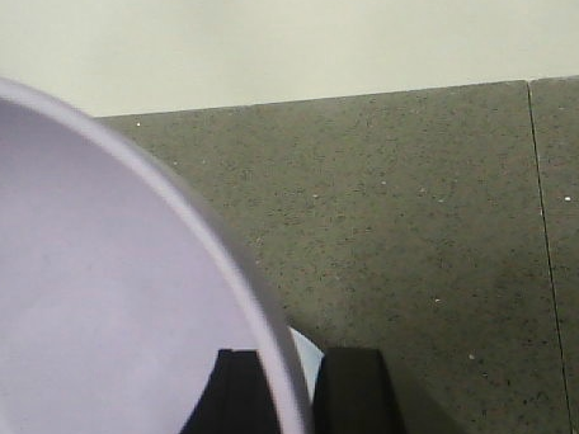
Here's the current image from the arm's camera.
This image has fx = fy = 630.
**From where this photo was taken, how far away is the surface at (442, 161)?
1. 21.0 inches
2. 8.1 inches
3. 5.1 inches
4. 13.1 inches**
1

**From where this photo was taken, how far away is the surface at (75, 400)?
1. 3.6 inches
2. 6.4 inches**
2

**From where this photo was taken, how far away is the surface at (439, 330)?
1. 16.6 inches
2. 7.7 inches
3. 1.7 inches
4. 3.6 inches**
1

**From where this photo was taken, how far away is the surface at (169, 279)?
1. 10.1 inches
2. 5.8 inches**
2

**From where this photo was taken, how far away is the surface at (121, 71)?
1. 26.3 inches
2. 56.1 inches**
1

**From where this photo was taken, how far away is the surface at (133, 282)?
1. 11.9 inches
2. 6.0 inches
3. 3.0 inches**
2

